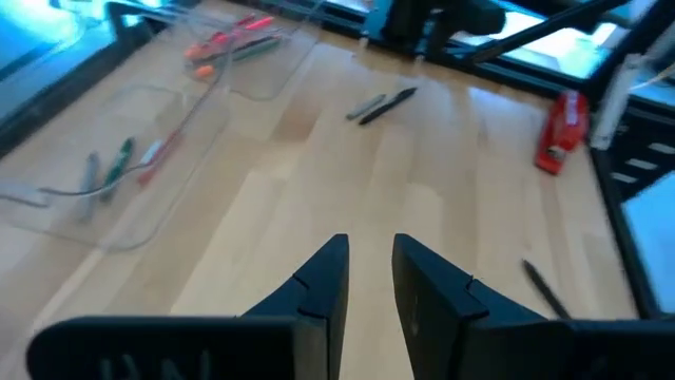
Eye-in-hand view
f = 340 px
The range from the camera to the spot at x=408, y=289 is 0.086 m.
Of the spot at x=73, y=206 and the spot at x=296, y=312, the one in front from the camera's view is the spot at x=296, y=312.
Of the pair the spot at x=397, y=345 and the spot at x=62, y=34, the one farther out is the spot at x=62, y=34.
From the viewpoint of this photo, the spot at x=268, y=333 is 0.035 m away.
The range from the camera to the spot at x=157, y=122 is 0.431 m.
